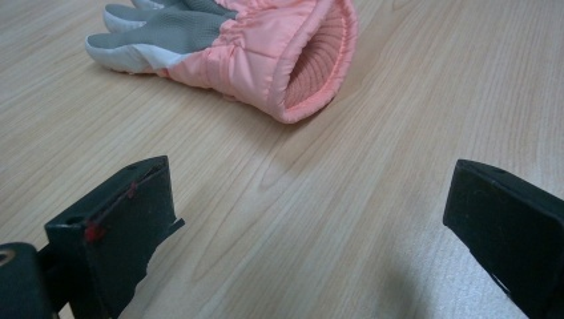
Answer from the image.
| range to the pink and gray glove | 0.133m |
